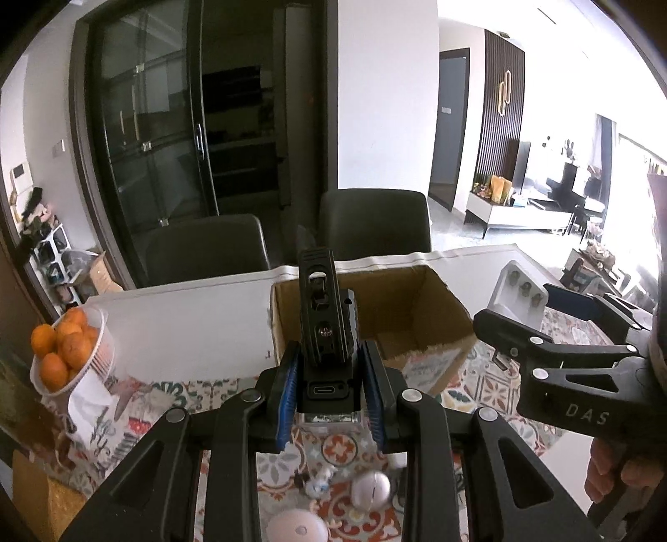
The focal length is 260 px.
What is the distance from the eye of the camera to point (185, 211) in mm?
1347

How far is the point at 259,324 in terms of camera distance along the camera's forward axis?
0.48 metres

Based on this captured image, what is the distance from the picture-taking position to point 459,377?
38.0 cm

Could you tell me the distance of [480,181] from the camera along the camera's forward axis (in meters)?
2.34

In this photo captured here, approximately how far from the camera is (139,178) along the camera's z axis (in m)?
1.12

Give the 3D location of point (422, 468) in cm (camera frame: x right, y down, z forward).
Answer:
(2.2, 4.5, 4.7)

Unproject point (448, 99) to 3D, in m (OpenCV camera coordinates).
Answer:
(1.702, -2.648, 2.700)

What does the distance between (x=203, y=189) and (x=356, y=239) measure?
102.5 cm

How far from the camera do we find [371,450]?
11.65 inches

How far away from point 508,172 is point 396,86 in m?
2.19

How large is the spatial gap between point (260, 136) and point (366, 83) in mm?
1885

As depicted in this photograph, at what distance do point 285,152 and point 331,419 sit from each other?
159.1 centimetres

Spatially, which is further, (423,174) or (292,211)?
(292,211)

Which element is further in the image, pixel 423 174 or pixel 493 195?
pixel 493 195

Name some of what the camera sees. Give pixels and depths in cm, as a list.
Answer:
- charger (517, 288): 15.6 cm
- USB-C port (329, 390): 9.5 cm
- open cardboard box (417, 309): 41.4 cm

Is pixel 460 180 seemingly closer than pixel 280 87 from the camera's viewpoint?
No

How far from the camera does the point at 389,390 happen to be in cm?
8.2

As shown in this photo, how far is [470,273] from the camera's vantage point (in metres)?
0.62
